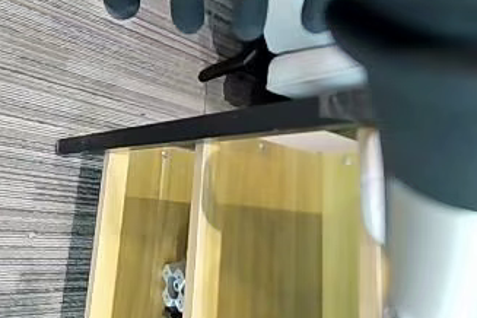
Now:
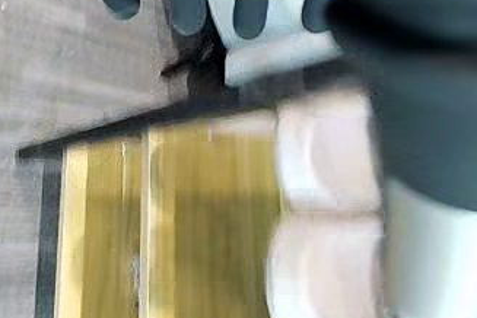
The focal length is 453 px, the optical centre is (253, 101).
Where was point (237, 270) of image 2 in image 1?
[279, 286]
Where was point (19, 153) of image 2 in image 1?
[61, 145]
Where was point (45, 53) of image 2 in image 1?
[92, 46]
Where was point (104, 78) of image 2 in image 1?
[145, 75]
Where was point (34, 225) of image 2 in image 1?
[68, 220]
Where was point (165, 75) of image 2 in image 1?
[203, 77]
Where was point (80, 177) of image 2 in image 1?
[121, 175]
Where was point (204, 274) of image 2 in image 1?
[249, 288]
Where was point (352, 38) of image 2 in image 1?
on the gripper
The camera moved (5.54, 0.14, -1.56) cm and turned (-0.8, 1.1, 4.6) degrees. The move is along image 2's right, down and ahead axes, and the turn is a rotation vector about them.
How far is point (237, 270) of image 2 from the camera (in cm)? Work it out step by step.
Match in image 1: (279, 286)
Lens distortion: small
Without the rotation = (279, 286) rotated by (0.8, -1.1, -4.6) degrees = (285, 276)
Disparity in x = 285 − 237 = 48 px
Pixels from centre = 285 − 253 = 32 px
Depth = (focal length × move right − pixels from centre × move ahead) / disparity = (453 × 5.54 − 32 × (-1.56)) / 48 = (2509.62 − (-49.92)) / 48 = 2559.54 / 48 = 53.3 cm
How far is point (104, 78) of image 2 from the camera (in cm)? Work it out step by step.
Match in image 1: (145, 75)
Lens distortion: small
Without the rotation = (145, 75) rotated by (0.8, -1.1, -4.6) degrees = (134, 78)
Disparity in x = 134 − 104 = 30 px
Pixels from centre = 134 − 253 = -119 px
Depth = (focal length × move right − pixels from centre × move ahead) / disparity = (453 × 5.54 − (-119) × (-1.56)) / 30 = (2509.62 − 185.64) / 30 = 2323.98 / 30 = 77.5 cm
